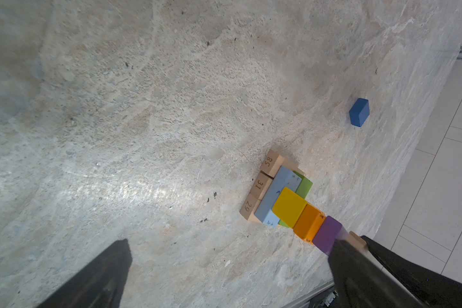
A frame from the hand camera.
Question: In a depth image where larger numbers mean farther from the camera, which would have the larger value, the dark-blue cube located at (360, 110) or the purple cube located at (330, 228)?
Answer: the dark-blue cube

Question: If the arm must approach the plain tan block located at (262, 183) from the side without crossing over the dark-blue cube located at (360, 110) in the image, should it come from the left or right?
Answer: left

Question: When the wrist drifts right in the image from above the plain tan block located at (262, 183), is it going away from or toward the dark-blue cube located at (360, 110)?
Answer: toward

